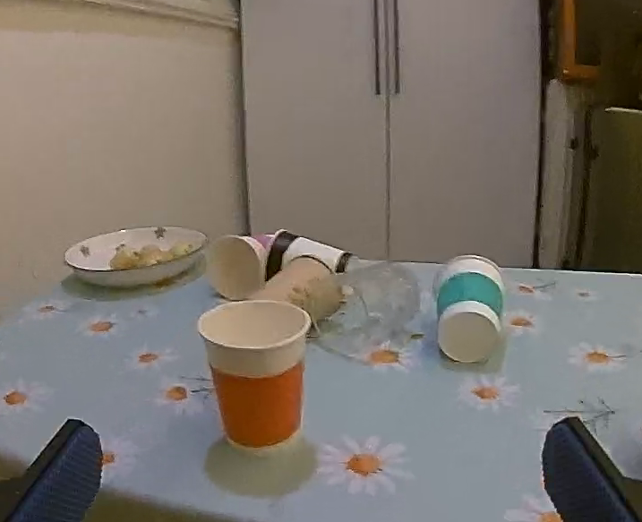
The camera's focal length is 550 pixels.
Looking through the camera, the spot at (x=130, y=74) is about 1.25 m away.
The estimated depth of the spot at (x=155, y=369) from the camera is 0.48 m.
In the real scene, the spot at (x=130, y=74) and the spot at (x=155, y=369) are separated by 1.01 m, point to point.
